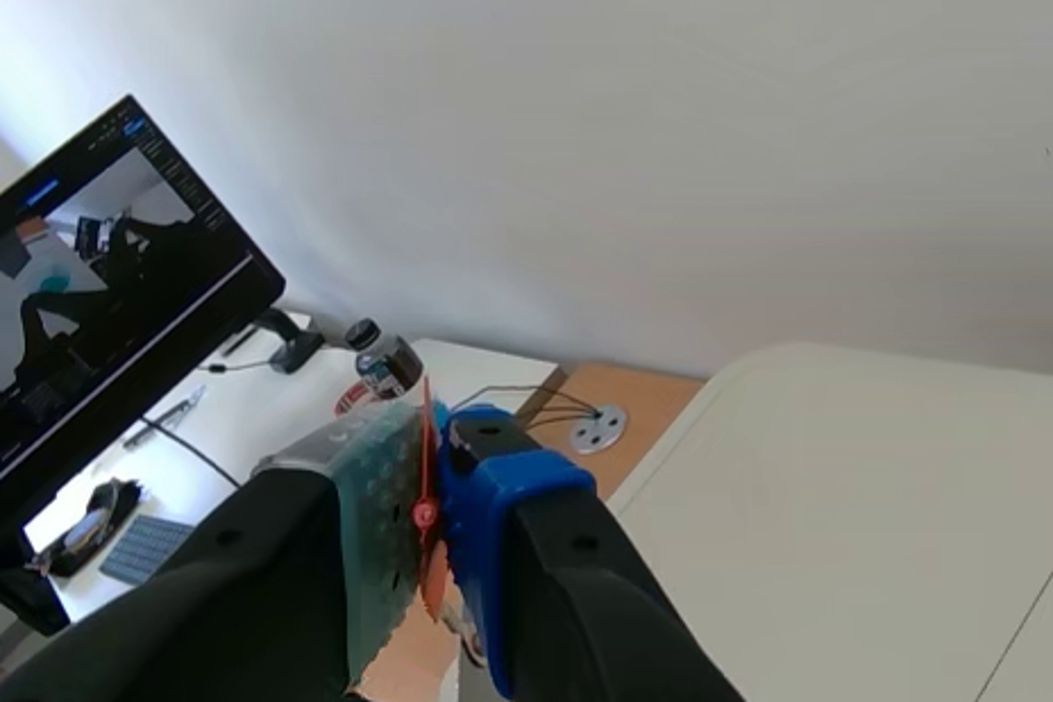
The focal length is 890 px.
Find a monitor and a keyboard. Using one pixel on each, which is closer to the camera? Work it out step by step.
Monitor: pixel (10, 353), depth ≈ 127.2 cm
Keyboard: pixel (135, 546), depth ≈ 144.5 cm
Compare the depths: 127.2 < 144.5
Answer: monitor
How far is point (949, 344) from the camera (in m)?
0.723
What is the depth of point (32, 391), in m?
1.298
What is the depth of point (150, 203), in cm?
132.7
